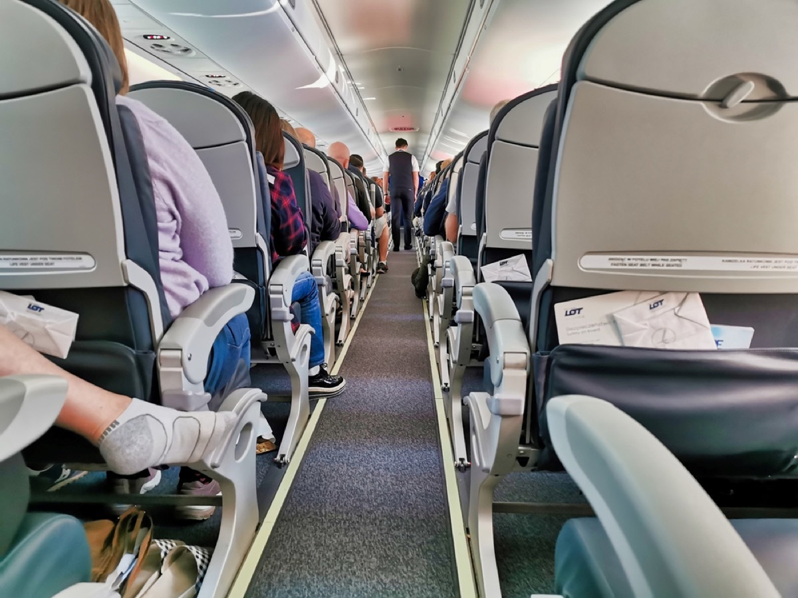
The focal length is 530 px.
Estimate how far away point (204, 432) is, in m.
0.95
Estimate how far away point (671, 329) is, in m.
0.86
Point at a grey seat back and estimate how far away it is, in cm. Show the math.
Position in the image: (227, 175)
Endpoints: (181, 81), (270, 335)
Span in pixels = √((270 - 181)² + (335 - 81)²) = 269 px
Real span ≈ 67.0 cm
Depth = focal length · real span / span in pixels = 530 · 67.0 / 269 = 132.0 cm
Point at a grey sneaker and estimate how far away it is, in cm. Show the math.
Position in the image: (132, 486)
Endpoints: (108, 505), (159, 472)
Span in pixels = √((159 - 108)² + (505 - 472)²) = 61 px
Real span ≈ 15.4 cm
Depth = focal length · real span / span in pixels = 530 · 15.4 / 61 = 133.8 cm
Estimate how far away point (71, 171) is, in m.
0.82
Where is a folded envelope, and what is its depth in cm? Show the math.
Position in the image: (666, 323)
Endpoints: (615, 323), (709, 323)
Span in pixels = 709 - 615 = 94 px
Real span ≈ 15.2 cm
Depth = focal length · real span / span in pixels = 530 · 15.2 / 94 = 85.7 cm
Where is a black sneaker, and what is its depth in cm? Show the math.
Position in the image: (54, 478)
Endpoints: (31, 480), (88, 472)
Span in pixels = √((88 - 31)² + (480 - 472)²) = 58 px
Real span ≈ 15.1 cm
Depth = focal length · real span / span in pixels = 530 · 15.1 / 58 = 138.0 cm
